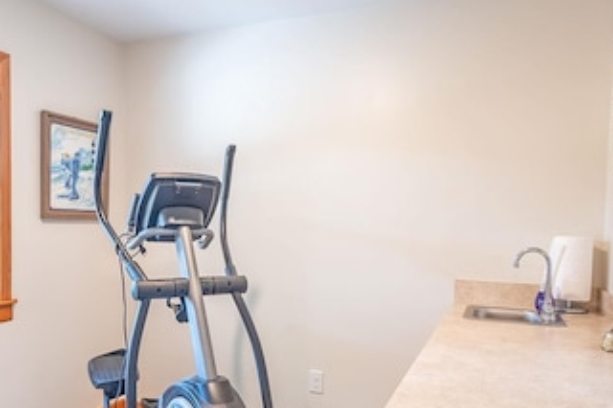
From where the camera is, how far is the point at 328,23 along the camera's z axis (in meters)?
3.08

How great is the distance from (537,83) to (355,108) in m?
0.86

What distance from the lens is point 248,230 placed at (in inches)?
124

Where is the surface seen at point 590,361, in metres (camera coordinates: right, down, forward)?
(0.80, 0.45, 1.55)

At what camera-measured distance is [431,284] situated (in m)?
2.79

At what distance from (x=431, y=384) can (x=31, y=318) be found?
230 cm

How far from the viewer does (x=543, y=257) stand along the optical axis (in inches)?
103

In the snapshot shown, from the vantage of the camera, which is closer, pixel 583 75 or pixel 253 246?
pixel 583 75

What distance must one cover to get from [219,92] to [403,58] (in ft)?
3.49

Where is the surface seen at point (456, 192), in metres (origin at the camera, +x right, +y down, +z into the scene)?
(0.74, -0.04, 2.80)

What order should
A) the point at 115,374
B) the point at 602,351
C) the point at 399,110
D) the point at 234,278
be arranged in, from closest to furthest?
the point at 602,351
the point at 234,278
the point at 115,374
the point at 399,110

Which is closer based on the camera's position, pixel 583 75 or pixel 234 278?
pixel 234 278

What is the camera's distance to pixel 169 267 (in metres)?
3.29

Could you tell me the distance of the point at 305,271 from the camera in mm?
3027

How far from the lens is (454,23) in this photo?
288 cm

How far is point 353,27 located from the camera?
3.04 metres

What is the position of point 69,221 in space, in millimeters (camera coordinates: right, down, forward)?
(-1385, 106, 3030)

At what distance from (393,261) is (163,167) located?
155 cm

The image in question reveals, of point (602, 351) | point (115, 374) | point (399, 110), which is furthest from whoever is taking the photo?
point (399, 110)

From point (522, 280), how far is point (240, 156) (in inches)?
65.3

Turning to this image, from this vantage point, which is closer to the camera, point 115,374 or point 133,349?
point 133,349

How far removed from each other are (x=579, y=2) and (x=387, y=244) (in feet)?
4.50

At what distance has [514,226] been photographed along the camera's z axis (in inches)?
106
